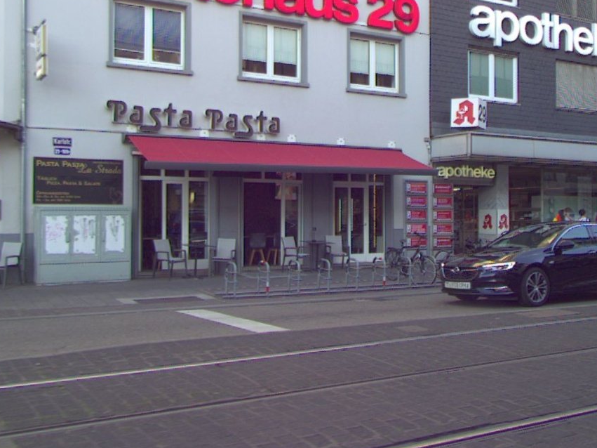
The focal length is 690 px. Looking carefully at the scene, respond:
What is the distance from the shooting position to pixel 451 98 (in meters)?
20.0

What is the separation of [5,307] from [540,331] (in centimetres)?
829

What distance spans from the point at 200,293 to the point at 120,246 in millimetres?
3055

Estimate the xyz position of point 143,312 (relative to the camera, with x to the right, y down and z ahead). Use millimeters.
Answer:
(-2422, 1321, 10860)

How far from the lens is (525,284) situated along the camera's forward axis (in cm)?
1189

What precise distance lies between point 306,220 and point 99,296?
7.11 metres

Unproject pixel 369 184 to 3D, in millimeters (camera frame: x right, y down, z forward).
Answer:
(2228, -1202, 21812)

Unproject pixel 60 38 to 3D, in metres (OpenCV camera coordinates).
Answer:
(-5.30, -3.97, 15.23)

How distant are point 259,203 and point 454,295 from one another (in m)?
11.3

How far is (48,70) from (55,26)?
0.97 m

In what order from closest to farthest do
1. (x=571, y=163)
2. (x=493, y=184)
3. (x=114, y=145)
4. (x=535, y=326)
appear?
(x=535, y=326)
(x=114, y=145)
(x=493, y=184)
(x=571, y=163)

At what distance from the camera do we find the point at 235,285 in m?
14.5

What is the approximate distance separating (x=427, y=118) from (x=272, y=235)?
5884 millimetres

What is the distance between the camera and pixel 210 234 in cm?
1712

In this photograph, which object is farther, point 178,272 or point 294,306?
point 178,272

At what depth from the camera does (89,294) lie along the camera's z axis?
12.8 metres

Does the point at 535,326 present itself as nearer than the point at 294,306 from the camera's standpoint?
Yes

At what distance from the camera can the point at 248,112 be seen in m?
17.5

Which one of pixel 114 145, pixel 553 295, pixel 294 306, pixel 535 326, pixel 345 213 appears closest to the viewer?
pixel 535 326

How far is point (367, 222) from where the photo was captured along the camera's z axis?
22.1 metres

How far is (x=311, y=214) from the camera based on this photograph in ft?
61.0

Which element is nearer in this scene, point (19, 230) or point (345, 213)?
point (19, 230)

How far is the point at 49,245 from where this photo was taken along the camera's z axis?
14723 millimetres
